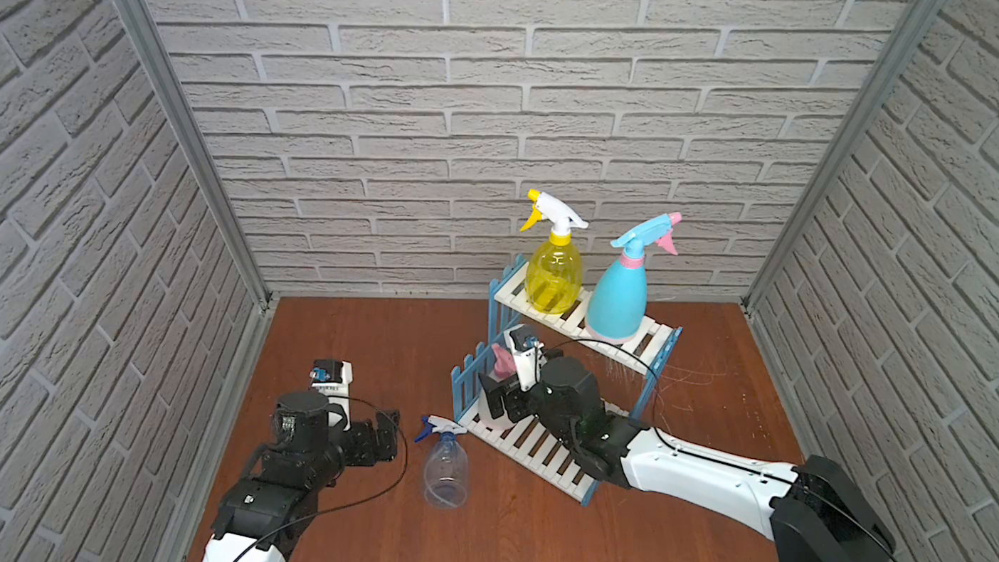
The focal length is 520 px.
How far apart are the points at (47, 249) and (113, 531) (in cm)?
42.0
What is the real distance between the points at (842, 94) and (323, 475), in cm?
104.4
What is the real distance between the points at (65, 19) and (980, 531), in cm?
139.1
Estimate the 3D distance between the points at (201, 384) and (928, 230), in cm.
127.8
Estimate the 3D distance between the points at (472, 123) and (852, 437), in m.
0.90
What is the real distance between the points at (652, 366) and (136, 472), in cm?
82.2
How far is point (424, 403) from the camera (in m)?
1.05
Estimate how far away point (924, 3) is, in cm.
76.5
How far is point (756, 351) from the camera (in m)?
1.14
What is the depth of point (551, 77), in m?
0.88
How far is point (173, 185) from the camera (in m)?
0.92
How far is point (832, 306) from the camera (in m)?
1.00
